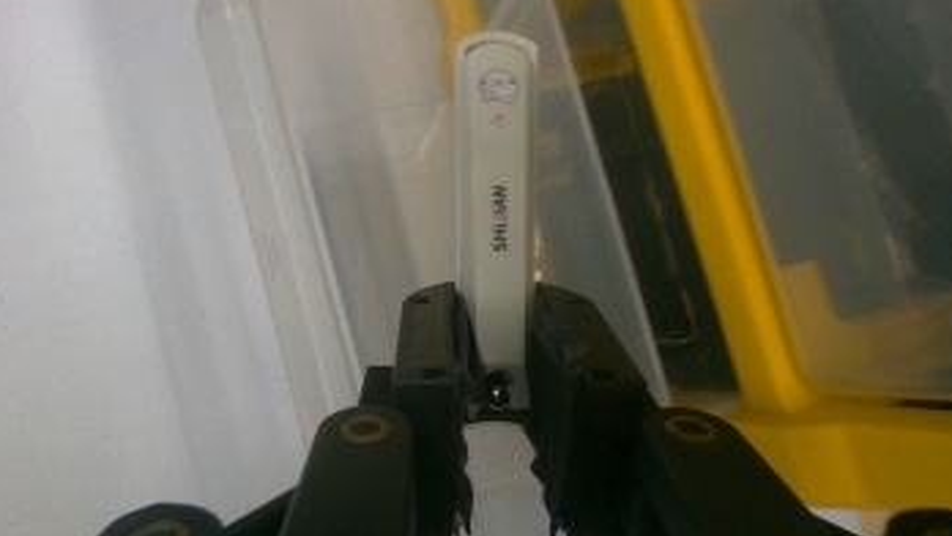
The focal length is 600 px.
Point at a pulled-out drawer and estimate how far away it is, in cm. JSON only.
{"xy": [307, 209], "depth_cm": 11.9}
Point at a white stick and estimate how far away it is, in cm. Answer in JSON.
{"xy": [499, 181], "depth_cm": 8.6}
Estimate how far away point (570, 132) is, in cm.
14.2
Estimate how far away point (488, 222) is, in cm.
8.7
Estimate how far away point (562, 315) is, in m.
0.093
